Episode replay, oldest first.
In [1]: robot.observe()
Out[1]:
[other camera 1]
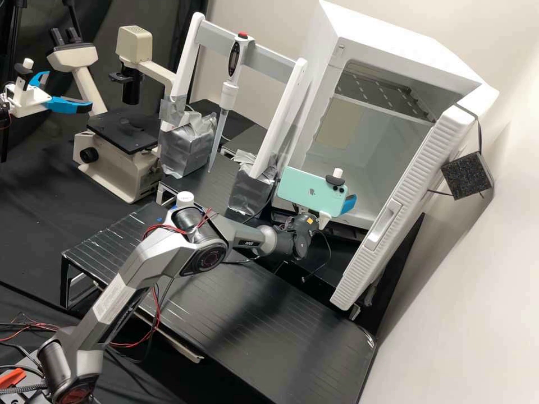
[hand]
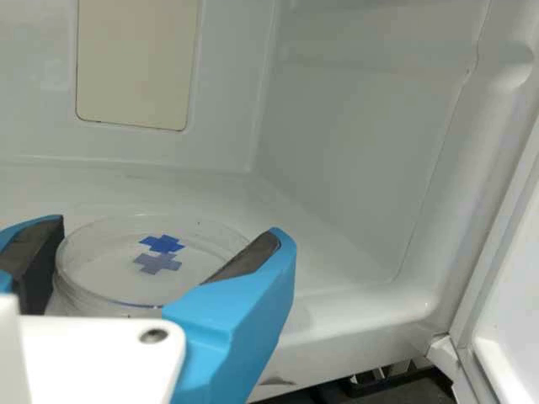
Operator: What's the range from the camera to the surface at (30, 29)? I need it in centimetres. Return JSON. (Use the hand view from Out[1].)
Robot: {"value_cm": 29.1}
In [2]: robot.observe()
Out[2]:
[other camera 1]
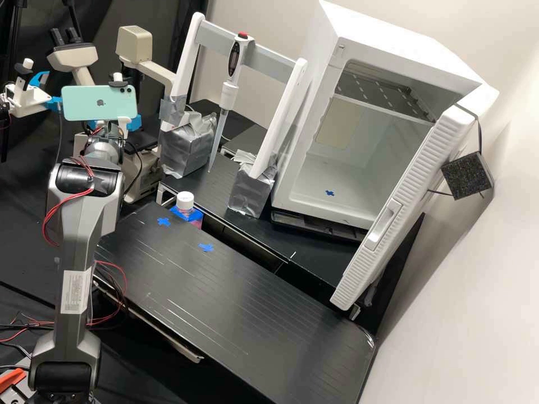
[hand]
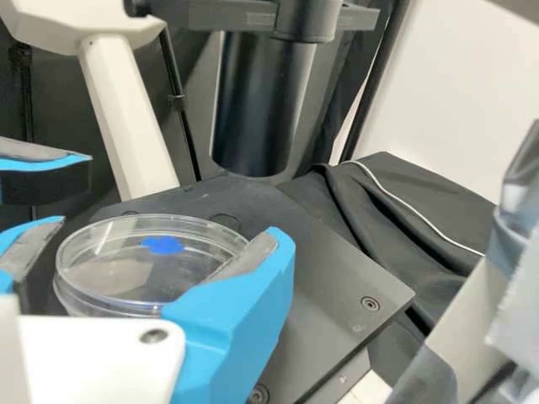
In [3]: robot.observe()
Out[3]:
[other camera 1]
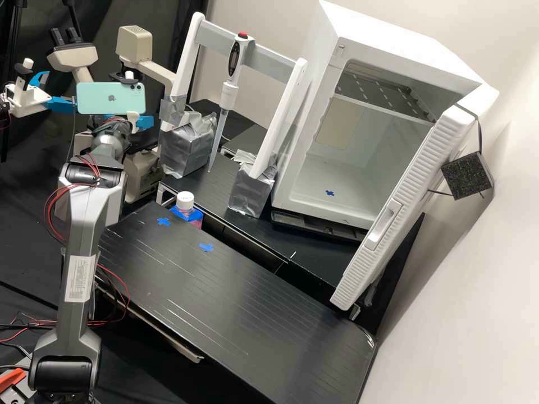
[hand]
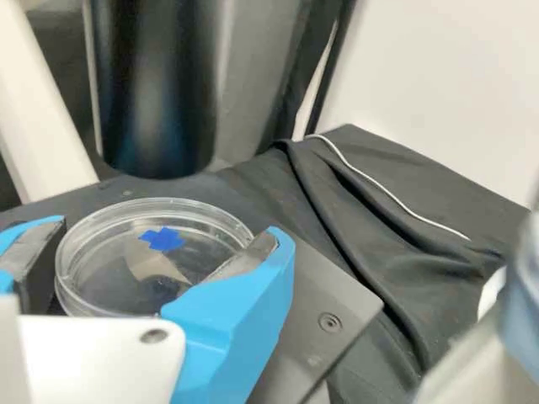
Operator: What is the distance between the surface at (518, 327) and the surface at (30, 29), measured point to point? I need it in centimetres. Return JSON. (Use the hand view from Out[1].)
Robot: {"value_cm": 38.3}
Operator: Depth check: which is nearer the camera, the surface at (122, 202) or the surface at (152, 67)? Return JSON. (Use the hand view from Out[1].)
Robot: {"value": "surface at (122, 202)"}
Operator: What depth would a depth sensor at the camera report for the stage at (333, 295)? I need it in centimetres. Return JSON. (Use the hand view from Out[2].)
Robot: {"value_cm": 24.4}
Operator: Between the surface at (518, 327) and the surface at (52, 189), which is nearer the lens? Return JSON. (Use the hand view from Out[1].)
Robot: {"value": "surface at (518, 327)"}
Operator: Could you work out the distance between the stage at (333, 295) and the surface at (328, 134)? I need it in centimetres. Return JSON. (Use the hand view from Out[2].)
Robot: {"value_cm": 72.9}
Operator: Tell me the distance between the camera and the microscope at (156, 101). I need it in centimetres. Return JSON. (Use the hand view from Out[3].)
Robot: {"value_cm": 12.0}
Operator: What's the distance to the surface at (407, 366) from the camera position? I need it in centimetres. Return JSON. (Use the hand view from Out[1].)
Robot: {"value_cm": 23.0}
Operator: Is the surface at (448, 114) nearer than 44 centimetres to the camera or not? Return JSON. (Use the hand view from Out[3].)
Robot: {"value": false}
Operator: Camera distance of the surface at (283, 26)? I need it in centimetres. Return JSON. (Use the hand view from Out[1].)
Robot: {"value_cm": 35.6}
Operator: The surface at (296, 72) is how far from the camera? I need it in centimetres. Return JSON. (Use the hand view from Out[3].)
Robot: {"value_cm": 83.9}
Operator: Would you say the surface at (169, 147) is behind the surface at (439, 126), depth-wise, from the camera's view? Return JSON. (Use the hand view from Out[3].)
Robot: {"value": false}
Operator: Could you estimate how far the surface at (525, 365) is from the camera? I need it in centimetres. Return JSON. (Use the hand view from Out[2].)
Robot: {"value_cm": 9.0}
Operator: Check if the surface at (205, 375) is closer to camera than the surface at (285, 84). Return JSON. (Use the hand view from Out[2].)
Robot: {"value": true}
